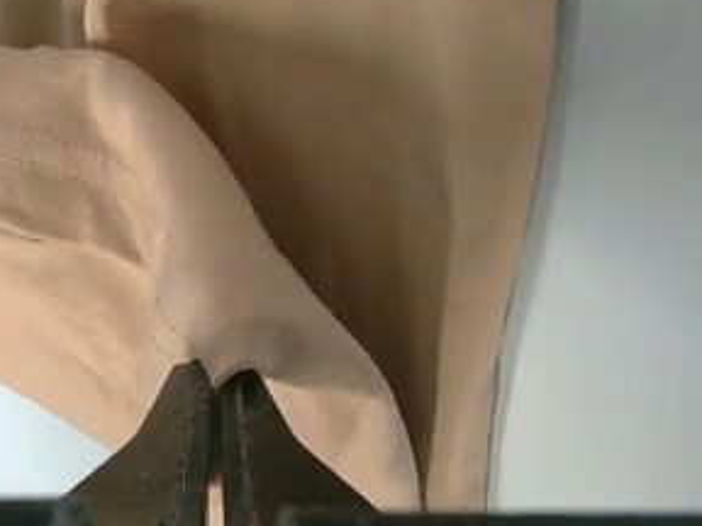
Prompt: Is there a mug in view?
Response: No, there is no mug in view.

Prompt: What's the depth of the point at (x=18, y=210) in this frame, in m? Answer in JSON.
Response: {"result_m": 0.229}

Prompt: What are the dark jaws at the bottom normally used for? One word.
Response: Gripping

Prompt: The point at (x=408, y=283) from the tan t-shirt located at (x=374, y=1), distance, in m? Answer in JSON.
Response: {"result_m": 0.060}

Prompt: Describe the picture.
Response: Dark gripper fingers are at a fold of tan, stitched fabric that lies on a plain whitish surface.

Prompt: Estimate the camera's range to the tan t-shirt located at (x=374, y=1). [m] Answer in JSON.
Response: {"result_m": 0.172}

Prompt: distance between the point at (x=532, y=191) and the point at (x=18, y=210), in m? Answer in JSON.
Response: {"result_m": 0.126}

